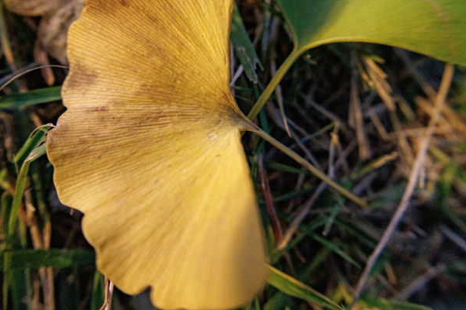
What's the range from the camera to the leaf petiole at x=305, y=163? Measure in centimeters. Return JSON. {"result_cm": 8.3}
Is the thin twig at x=409, y=184 less than 4.4 cm away from where the picture was taken? Return JSON. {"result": false}
Depth of the surface at x=365, y=163 minus depth of the surface at x=119, y=125? Measure in centimeters. Return JSON. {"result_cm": 3.5}
Checking: how far is the thin twig at x=409, y=184 from the leaf petiole at x=305, y=163? Measure in centimeters. Return JSON. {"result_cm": 3.2}
how far away is the surface at x=298, y=75 from the camera in this shot
Measure in centimeters. Return JSON. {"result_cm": 10.1}
What's the range from the camera to the surface at x=295, y=197? Measure in centimeters. Return JSON. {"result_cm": 9.8}
